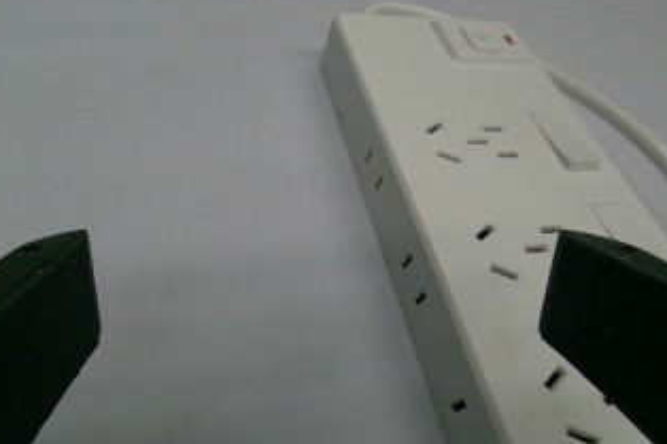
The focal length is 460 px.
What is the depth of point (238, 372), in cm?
12.8
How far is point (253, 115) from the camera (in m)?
0.185
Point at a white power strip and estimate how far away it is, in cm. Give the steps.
Location: (485, 168)
Edge pixels: (397, 296), (647, 213)
Size in the image = √((647 − 397)² + (296 − 213)²) = 263 px
True size ≈ 8.9 cm
Depth = focal length × true size ÷ size in the image = 460 × 8.9 ÷ 263 = 15.6 cm
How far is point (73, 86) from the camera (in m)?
0.179
